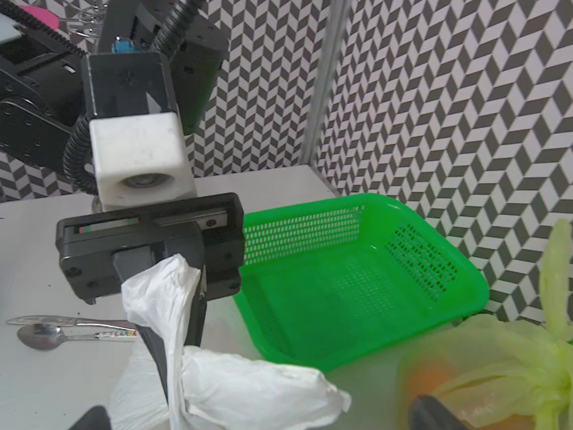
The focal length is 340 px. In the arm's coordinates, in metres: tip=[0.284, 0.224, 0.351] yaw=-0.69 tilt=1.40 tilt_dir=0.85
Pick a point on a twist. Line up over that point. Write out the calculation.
Twist: pixel (181, 383)
Going straight down, the gripper lands: below the image
Offset right in the image ≈ -0.018 m
Offset up in the image ≈ 0.029 m
Image right, in the arm's axes = (cos(yaw), sin(yaw)) = (cos(-0.69), sin(-0.69)) = (0.771, -0.637)
Image up, in the arm's axes = (-sin(yaw), cos(yaw)) = (0.637, 0.771)
Move = offset right * image right + offset up * image up = -0.018 * (0.771, -0.637) + 0.029 * (0.637, 0.771) = (0.005, 0.034) m
Target = tip + move = (0.284, 0.224) + (0.005, 0.034) = (0.289, 0.258) m
Distance to move = sqrt(0.005^2 + 0.034^2) = 0.034 m
Already lined up (within 0.02 m)? 0.034 >= 0.02, so no
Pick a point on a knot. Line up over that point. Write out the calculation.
Knot: pixel (559, 375)
Going straight down, the gripper lands: below the image
Offset right in the image ≈ 0.306 m
Offset up in the image ≈ 0.126 m
Image right, in the arm's axes = (cos(yaw), sin(yaw)) = (cos(-0.69), sin(-0.69)) = (0.771, -0.637)
Image up, in the arm's axes = (-sin(yaw), cos(yaw)) = (0.637, 0.771)
Move = offset right * image right + offset up * image up = 0.306 * (0.771, -0.637) + 0.126 * (0.637, 0.771) = (0.316, -0.098) m
Target = tip + move = (0.284, 0.224) + (0.316, -0.098) = (0.600, 0.126) m
Distance to move = sqrt(0.316^2 + (-0.098)^2) = 0.331 m
Already lined up (within 0.02 m)? 0.331 >= 0.02, so no
